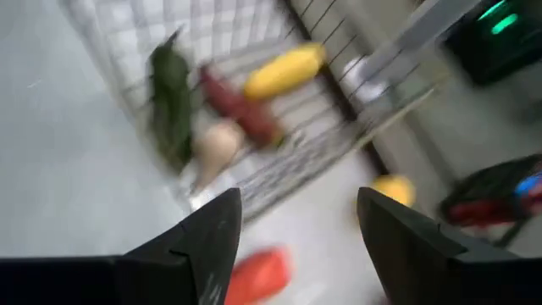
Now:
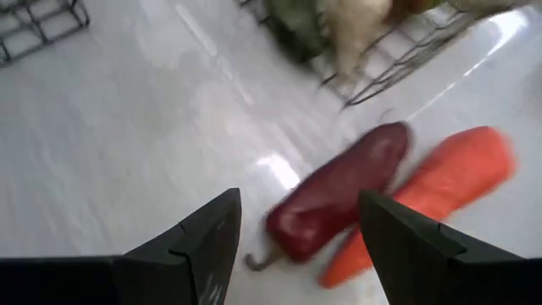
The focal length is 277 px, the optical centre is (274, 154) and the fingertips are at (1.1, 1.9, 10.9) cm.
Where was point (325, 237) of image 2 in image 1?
out of view
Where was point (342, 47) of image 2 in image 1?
[205, 166]
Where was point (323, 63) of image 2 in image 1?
[189, 170]
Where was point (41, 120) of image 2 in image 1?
out of view
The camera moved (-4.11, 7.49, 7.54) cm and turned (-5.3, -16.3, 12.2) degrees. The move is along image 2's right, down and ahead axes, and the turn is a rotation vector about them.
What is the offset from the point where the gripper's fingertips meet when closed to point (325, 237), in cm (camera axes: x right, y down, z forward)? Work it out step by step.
Same point in image 1: out of view, so can't triangulate
Estimated depth ≈ 16.6 cm
Right of the camera = (x - centre x) · depth / focal length = (325 - 274) · 16.6 / 277 = 3.1 cm
Down from the camera = (y - centre y) · depth / focal length = (237 - 154) · 16.6 / 277 = 5.0 cm
Offset = (right, down, depth) - fingertips = (3.1, 5.0, 16.6) - (1.1, 1.9, 10.9) = (2.0, 3.1, 5.7) cm
Is that point where the fingertips would close? no
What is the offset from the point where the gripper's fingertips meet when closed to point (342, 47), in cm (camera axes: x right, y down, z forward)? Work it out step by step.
Same point in image 1: (205, 166)
Lens distortion: small
Corrected for the turn = (205, 166) rotated by (5.3, 16.3, -12.2) degrees = (286, 146)
Shift in y = 146 - 47 = 99 px
Pixels from centre = 146 - 154 = -8 px
Depth = (focal length · move down - pixels from centre · move ahead) / shift = (277 · 7.49 - (-8) · 7.54) / 99 = (2074.73 - (-60.32)) / 99 = 2135.05 / 99 = 21.6 cm
Right of the camera = (x - centre x) · depth / focal length = (342 - 274) · 21.6 / 277 = 5.3 cm
Down from the camera = (y - centre y) · depth / focal length = (47 - 154) · 21.6 / 277 = -8.3 cm
Offset = (right, down, depth) - fingertips = (5.3, -8.3, 21.6) - (1.1, 1.9, 10.9) = (4.2, -10.2, 10.7) cm
Is that point where the fingertips would close? no
